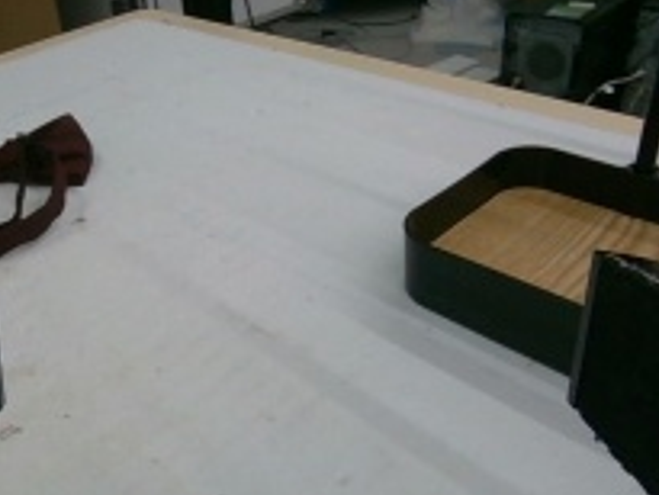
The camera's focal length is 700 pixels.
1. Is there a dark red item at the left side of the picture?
Yes, a dark red item is partly in view at the left edge.
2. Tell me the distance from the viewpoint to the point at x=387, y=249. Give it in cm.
I'd estimate 32.2 centimeters.
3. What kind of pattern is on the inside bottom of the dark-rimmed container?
Wood grain
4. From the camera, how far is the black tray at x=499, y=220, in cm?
Close to 32.2 centimeters.
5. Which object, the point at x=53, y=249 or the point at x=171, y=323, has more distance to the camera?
The farther one is the point at x=53, y=249.
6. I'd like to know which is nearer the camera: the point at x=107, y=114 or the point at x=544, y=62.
The point at x=107, y=114 is in front.
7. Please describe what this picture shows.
A white-covered table holds a dark tray with a wooden base on the right and a dark red strapped item on the left, with cables and equipment on the floor behind.
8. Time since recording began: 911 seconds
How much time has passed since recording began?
911 seconds
